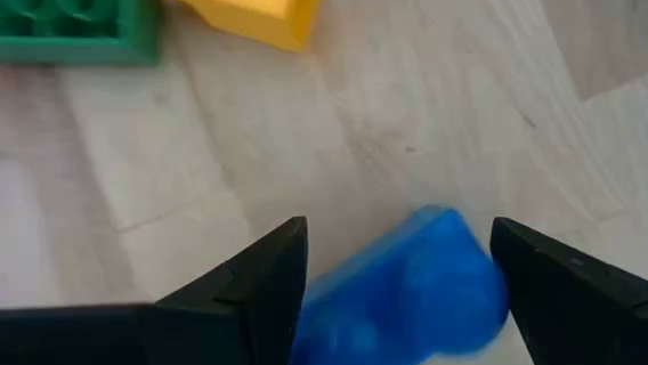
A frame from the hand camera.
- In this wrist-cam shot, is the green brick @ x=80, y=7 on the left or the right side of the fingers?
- Left.
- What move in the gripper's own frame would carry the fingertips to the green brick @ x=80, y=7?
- Left: 10.6 cm; up: 6.4 cm; forward: 3.7 cm.
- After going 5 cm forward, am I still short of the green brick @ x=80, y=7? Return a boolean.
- False
